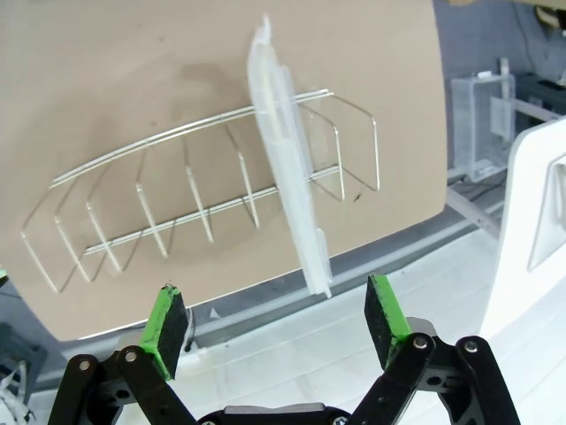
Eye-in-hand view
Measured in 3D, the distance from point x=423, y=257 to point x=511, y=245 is 120.1 cm.
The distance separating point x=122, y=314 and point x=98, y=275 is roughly 6.5 cm.
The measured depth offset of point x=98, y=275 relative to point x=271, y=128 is 17.9 cm.
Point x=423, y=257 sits 169.9 cm from the camera.
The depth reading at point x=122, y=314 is 36.5 cm.
